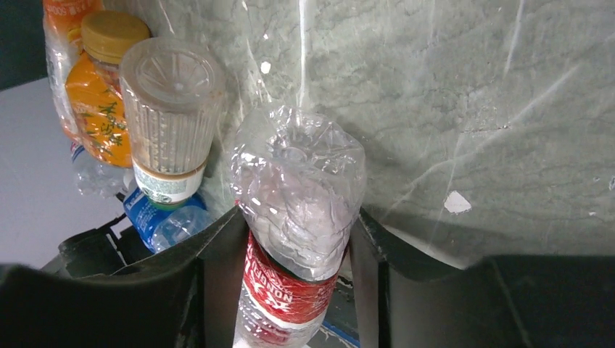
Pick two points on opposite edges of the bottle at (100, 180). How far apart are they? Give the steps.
Actual size ~ 7.6 cm
Edges: (71, 164), (119, 191)
Apparent size = sqrt((119 - 71)**2 + (191 - 164)**2) = 55 px
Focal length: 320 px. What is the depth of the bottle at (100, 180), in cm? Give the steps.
Distance from the camera = focal length * actual size / apparent size = 320 * 7.6 / 55 = 44.2 cm
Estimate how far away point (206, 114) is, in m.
0.177
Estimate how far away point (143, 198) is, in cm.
31.6
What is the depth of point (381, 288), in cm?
6.6
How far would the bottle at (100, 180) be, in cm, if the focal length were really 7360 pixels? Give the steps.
Distance from the camera = focal length * actual size / apparent size = 7360 * 7.6 / 55 = 1017.0 cm
